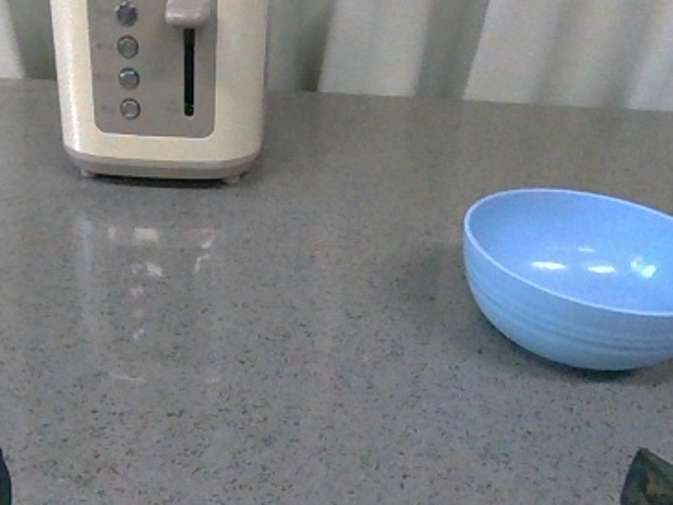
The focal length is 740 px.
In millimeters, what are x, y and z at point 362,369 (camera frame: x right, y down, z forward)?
(12, 59, 371)

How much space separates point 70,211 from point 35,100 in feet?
0.88

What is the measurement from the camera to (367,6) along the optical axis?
0.77 meters

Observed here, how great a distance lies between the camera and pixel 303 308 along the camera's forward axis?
0.42 meters

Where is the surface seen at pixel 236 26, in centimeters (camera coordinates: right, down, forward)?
(-6.7, -14.9, 49.7)

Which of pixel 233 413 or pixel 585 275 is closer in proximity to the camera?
pixel 233 413

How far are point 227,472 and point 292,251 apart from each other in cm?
20.5

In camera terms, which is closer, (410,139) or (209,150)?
(209,150)

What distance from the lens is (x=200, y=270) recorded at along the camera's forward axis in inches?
17.52

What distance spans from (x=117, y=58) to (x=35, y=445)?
29.1 cm

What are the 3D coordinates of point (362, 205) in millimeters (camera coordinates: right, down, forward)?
(18, -34, 552)

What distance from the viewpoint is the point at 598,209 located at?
453 mm

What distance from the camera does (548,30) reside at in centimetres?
79.9

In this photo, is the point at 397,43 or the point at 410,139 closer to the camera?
the point at 410,139

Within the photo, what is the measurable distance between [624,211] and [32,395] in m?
0.34

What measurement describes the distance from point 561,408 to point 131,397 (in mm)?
204

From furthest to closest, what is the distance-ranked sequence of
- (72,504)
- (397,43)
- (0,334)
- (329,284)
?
(397,43)
(329,284)
(0,334)
(72,504)

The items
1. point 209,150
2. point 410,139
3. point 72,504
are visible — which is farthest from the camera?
point 410,139

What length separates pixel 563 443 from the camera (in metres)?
0.34

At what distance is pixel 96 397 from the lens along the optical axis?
328 millimetres

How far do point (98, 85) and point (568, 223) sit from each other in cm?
31.8

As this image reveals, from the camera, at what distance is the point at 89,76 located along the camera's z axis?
49.9cm

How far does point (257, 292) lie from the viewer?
42.9cm
